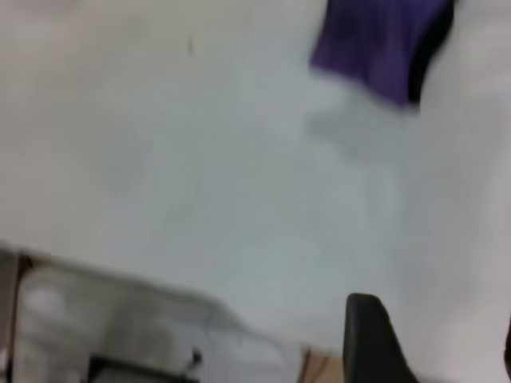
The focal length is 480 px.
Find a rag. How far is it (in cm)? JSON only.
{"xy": [379, 44], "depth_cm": 38.3}
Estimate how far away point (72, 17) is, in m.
0.428
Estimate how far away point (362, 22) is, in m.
0.381
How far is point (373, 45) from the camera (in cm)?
38.6
